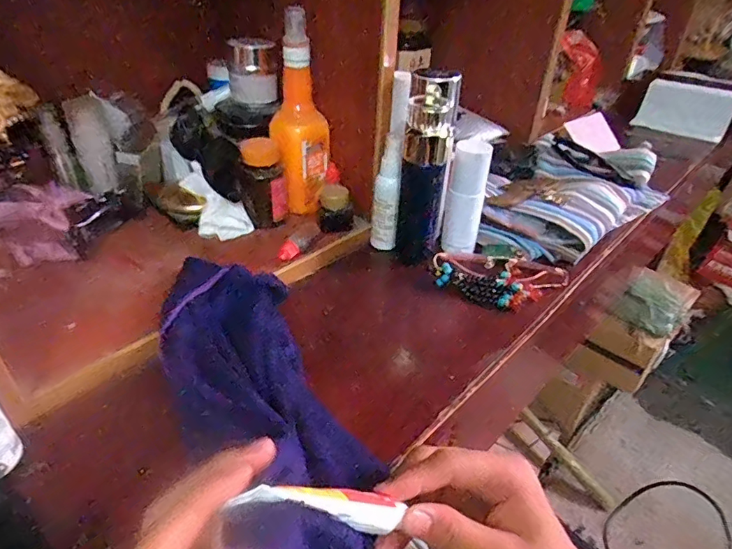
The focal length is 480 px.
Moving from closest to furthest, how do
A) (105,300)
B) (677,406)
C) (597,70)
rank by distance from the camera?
(105,300)
(597,70)
(677,406)

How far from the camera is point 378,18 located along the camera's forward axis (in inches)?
16.94

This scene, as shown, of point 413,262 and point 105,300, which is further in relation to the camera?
point 413,262

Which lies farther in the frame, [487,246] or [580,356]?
[580,356]

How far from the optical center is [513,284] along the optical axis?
0.477m

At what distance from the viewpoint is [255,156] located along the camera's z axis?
522 millimetres

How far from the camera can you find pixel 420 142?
0.437 meters

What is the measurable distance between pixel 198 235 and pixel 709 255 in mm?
1453

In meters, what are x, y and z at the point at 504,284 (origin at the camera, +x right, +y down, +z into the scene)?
(0.138, 0.010, 0.478)

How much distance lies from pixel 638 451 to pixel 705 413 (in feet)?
0.925

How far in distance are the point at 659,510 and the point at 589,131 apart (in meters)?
0.832

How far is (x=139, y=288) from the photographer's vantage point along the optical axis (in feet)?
1.442

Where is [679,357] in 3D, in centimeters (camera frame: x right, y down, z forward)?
(84.6, 22.5, 130.0)

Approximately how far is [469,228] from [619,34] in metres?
0.574

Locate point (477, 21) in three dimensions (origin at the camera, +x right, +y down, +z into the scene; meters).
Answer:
(0.160, -0.364, 0.691)

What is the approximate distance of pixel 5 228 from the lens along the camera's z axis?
436 mm

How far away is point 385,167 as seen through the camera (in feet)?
1.576

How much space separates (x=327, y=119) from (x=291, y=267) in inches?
6.54

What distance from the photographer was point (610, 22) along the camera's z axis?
0.873 m

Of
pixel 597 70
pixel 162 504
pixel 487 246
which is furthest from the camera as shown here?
pixel 597 70

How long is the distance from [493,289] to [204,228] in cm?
30.7

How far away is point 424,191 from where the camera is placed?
470 millimetres

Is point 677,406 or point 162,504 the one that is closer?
point 162,504
